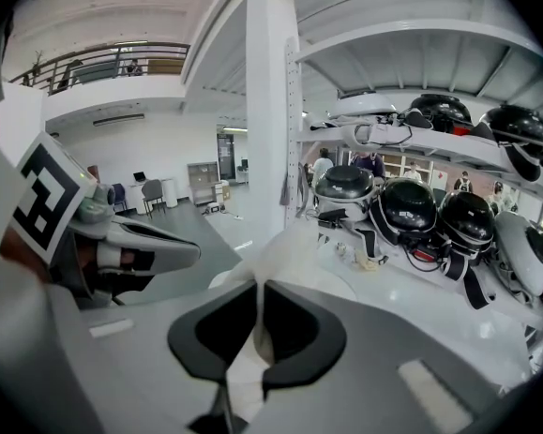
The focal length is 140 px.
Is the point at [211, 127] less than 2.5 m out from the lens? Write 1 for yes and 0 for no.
0
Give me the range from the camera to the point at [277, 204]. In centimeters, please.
Roughly 77.1 cm
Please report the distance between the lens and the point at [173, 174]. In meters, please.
Roughly 3.194 m
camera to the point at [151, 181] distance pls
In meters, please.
Roughly 2.217 m
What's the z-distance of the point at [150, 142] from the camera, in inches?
Roughly 100.9 in
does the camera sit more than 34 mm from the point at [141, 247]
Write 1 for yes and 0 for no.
1
